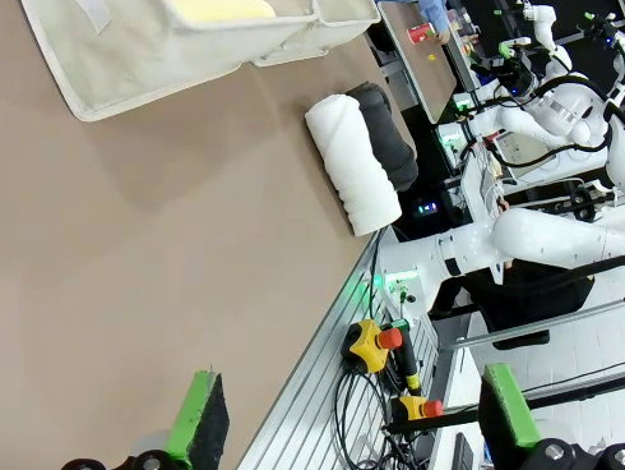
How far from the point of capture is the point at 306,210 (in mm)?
617

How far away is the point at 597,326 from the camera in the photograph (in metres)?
3.004

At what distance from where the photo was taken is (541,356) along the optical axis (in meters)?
3.086

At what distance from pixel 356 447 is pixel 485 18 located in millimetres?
4296

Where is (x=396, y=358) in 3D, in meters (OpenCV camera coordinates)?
(0.183, 0.273, 0.988)

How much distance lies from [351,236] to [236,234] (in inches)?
10.19

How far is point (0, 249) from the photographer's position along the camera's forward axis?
10.54 inches

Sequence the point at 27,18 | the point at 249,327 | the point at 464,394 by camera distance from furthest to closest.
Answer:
1. the point at 464,394
2. the point at 249,327
3. the point at 27,18

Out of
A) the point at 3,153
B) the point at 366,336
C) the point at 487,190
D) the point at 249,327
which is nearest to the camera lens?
the point at 3,153

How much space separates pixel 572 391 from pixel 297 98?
25.26 inches

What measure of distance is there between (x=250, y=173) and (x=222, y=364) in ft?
0.751

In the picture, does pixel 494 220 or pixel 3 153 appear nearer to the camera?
pixel 3 153

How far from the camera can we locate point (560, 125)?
3.364ft

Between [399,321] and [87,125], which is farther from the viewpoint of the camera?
[399,321]

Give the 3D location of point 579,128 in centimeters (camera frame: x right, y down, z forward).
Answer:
(66.1, -27.3, 100.0)

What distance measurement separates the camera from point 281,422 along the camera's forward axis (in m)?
0.655

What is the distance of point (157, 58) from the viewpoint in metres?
0.317

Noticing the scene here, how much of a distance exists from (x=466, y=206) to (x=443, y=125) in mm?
424

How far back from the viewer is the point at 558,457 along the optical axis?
8.7cm

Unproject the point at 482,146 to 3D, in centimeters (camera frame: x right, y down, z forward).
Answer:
(95.1, -50.6, 245.0)

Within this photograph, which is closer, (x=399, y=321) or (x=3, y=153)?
(x=3, y=153)

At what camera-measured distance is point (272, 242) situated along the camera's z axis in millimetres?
536

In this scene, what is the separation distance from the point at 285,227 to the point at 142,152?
0.696 feet
